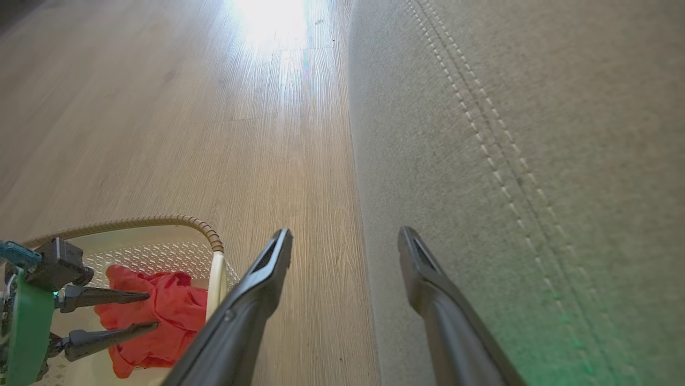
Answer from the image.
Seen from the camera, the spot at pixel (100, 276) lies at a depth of 0.324 m.
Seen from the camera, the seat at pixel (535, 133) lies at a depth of 0.093 m.
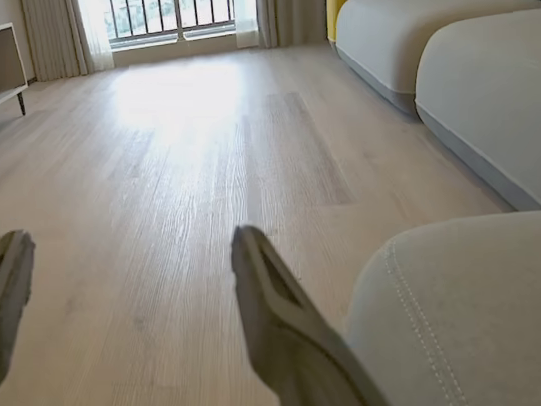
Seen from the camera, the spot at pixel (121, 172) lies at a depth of 1.607 m.
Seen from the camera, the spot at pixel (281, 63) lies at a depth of 2.917 m.
